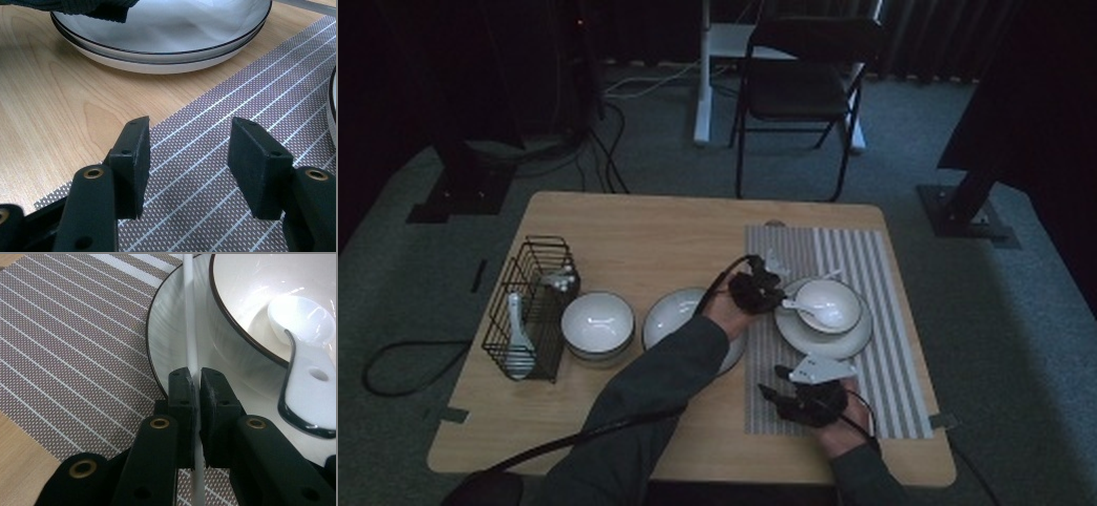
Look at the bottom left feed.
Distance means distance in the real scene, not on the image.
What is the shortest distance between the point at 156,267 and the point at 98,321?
8.1cm

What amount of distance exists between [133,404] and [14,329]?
0.394ft

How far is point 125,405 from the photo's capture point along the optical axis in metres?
0.15

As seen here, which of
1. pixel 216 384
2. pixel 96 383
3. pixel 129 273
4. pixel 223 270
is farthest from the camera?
pixel 129 273

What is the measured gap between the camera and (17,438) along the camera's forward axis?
0.476 feet

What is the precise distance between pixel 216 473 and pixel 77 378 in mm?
113

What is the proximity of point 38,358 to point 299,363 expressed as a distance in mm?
171

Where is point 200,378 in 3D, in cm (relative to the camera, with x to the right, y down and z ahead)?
(1.5, -0.1, 10.3)

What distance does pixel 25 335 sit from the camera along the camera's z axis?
0.18 meters

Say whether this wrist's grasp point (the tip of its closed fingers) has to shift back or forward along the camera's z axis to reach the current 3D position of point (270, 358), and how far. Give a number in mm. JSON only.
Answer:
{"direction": "back", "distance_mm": 30}

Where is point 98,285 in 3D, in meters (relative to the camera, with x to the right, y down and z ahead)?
(-0.063, -0.086, 0.206)

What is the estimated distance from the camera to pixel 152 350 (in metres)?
0.14

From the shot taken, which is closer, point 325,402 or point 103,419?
point 325,402

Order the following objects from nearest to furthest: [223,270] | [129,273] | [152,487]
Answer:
[152,487]
[223,270]
[129,273]

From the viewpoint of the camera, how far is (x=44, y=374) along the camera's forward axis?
16.5 cm

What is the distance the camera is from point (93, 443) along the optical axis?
0.14 metres

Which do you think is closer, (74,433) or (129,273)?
(74,433)

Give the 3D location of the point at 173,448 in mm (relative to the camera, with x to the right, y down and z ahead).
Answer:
(2, 19, 62)

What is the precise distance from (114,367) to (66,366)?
0.117 feet

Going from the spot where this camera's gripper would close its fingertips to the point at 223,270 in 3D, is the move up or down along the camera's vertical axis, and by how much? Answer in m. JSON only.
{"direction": "up", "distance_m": 0.065}

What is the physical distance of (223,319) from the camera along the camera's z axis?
9.4cm

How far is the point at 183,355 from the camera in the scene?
15.3 centimetres

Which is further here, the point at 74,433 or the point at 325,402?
the point at 74,433

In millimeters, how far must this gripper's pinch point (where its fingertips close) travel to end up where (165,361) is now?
35

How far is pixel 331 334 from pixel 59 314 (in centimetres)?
19.9

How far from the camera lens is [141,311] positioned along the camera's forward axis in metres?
0.19

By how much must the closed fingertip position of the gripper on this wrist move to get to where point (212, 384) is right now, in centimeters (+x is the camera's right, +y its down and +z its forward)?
(0.6, -0.6, -2.2)
